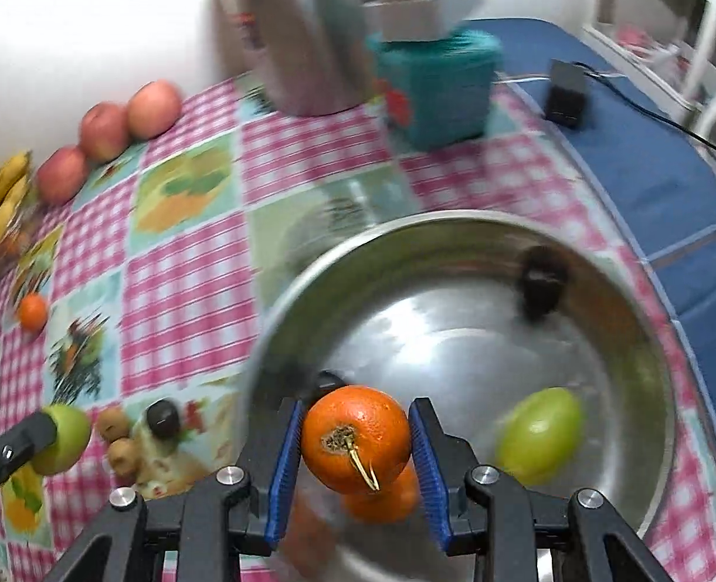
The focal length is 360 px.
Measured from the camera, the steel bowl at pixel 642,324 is 15 cm away.
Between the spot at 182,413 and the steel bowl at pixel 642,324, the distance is 28 cm.
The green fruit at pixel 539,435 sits 14 cm from the camera.
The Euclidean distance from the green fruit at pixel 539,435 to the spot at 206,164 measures 34 cm.
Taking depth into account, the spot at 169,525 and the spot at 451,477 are 6 cm apart.
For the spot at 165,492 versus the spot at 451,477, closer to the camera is the spot at 451,477.
